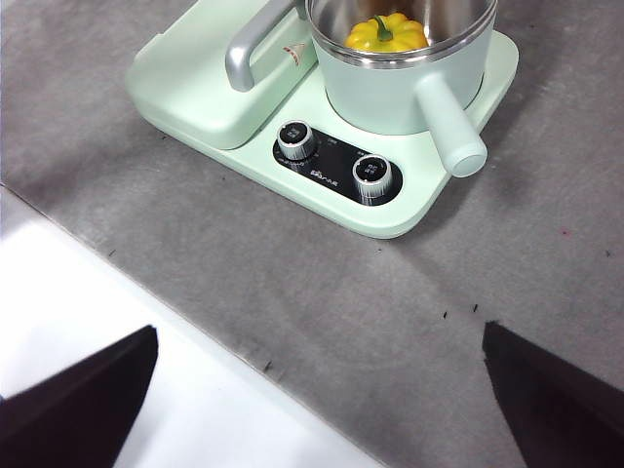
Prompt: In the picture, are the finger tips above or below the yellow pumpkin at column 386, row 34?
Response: In the picture, the finger tips are below the yellow pumpkin at column 386, row 34.

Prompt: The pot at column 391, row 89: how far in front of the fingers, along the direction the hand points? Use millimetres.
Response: 270 mm ahead.

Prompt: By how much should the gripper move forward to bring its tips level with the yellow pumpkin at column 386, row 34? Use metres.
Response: The yellow pumpkin at column 386, row 34: 0.327 m.

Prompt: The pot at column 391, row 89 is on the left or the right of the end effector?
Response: My answer: right.

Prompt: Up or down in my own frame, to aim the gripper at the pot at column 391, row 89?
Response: For pointing at the pot at column 391, row 89, the required vertical shift in gripper coordinates is up.

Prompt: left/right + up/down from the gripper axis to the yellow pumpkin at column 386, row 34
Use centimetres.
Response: Shift 5.9 cm to the right and 9.4 cm up.

